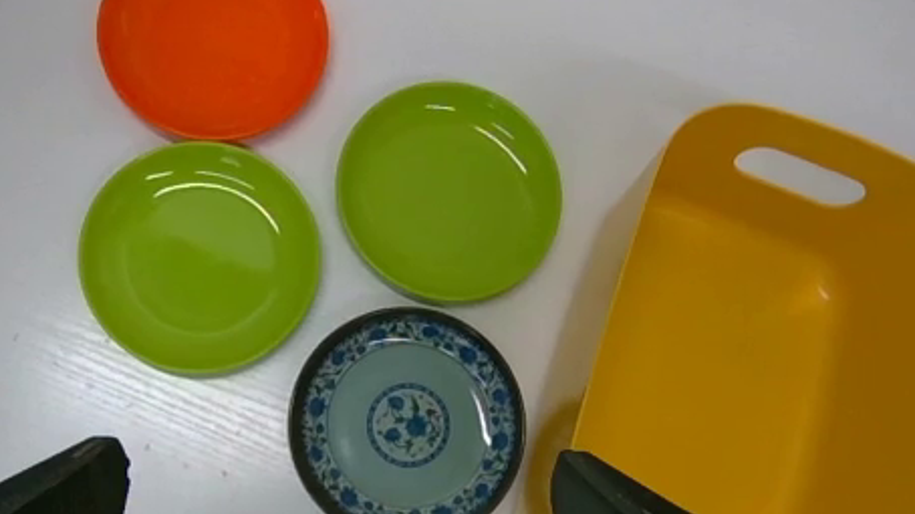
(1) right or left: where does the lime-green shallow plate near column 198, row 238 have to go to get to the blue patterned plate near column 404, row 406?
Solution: Right
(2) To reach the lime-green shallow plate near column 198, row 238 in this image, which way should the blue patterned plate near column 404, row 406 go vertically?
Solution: Up
